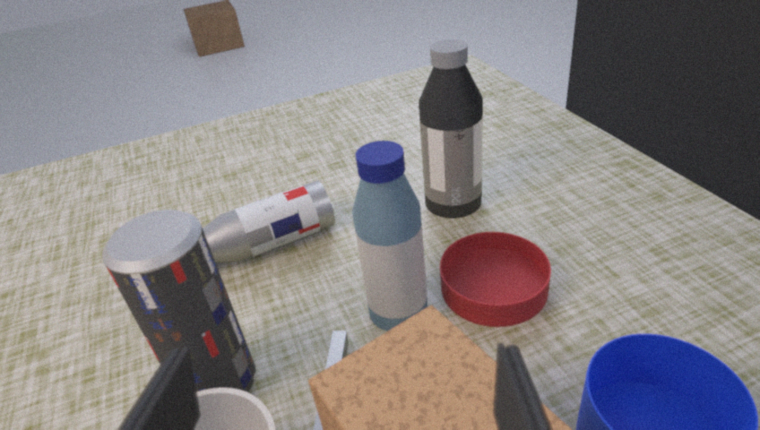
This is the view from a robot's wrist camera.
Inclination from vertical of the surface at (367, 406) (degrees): 90
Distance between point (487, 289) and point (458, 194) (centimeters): 10.3
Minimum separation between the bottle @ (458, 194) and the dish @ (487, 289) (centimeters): 5.2
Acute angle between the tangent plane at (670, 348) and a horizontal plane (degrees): 90
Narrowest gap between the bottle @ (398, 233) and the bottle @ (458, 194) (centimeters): 9.7
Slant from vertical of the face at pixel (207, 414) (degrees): 4
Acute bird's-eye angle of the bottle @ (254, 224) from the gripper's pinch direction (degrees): 27
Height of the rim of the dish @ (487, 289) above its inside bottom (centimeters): 1.7
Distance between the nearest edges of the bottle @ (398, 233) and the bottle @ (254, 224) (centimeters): 9.0
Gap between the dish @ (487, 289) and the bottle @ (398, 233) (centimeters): 1.3
